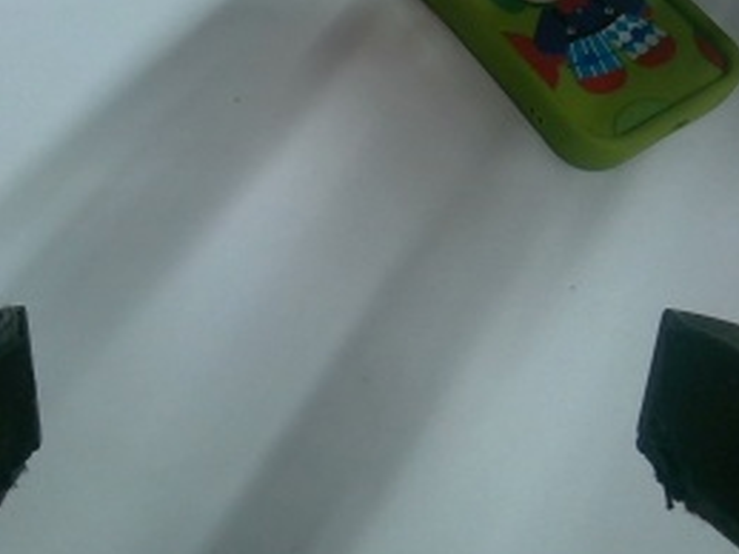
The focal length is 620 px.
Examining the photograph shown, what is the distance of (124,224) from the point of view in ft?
0.609

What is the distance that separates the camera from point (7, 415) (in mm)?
72

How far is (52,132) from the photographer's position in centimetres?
19.3

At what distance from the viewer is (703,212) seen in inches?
8.70

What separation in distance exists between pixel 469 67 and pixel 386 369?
0.115 meters

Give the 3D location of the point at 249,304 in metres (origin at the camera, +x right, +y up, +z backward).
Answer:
(-0.036, -0.008, -0.183)

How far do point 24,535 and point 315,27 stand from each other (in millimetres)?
189

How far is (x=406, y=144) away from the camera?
0.697 feet

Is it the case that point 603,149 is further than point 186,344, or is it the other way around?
point 603,149

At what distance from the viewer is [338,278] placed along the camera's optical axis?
19.1 cm

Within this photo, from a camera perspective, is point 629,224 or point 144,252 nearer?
point 144,252

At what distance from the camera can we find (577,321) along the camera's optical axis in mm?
199

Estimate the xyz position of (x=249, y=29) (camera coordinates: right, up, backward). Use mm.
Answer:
(-44, 89, -220)

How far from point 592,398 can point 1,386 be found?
164mm

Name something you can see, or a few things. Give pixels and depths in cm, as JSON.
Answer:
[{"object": "green phone case", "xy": [592, 44], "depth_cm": 22.4}]

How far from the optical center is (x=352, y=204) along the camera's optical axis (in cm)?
20.1

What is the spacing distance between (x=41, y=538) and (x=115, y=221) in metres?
0.094

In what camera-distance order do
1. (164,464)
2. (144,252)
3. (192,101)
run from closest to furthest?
(164,464), (144,252), (192,101)
